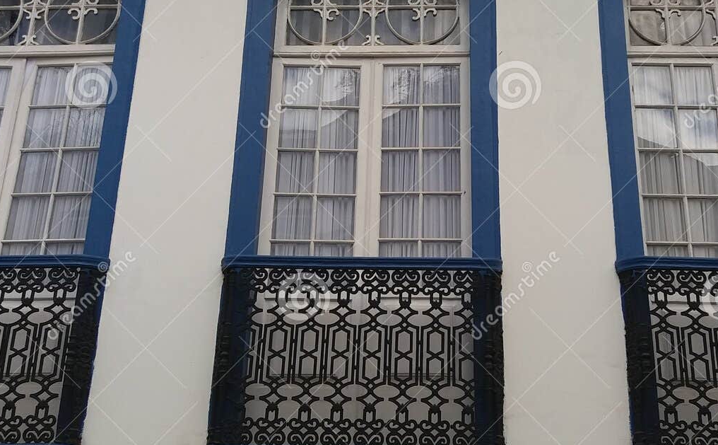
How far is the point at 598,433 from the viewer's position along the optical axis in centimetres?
549

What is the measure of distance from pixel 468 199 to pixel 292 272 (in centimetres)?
130

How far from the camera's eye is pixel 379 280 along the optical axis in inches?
222

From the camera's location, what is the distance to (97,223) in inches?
242

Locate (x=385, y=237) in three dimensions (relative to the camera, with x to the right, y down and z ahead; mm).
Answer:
(172, 96, 6236)

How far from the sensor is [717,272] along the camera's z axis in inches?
219

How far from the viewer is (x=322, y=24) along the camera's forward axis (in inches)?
273

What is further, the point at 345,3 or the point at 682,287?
the point at 345,3

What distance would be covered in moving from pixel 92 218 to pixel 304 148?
4.68ft

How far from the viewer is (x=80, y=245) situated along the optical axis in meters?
6.31

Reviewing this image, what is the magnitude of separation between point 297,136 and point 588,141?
6.35ft

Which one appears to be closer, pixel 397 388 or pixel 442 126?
pixel 397 388

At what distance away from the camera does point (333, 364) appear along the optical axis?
5622 millimetres

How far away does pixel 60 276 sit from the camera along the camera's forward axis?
5.82 m

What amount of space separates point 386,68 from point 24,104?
2521 millimetres

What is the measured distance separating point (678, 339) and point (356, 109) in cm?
262

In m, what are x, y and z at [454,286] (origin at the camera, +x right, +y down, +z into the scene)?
(0.56, 0.37, 5.67)

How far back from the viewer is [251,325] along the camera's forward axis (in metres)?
5.66

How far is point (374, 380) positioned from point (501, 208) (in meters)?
1.38

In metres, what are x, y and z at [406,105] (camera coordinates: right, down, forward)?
(0.33, -0.80, 6.59)

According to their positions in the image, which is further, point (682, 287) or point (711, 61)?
point (711, 61)
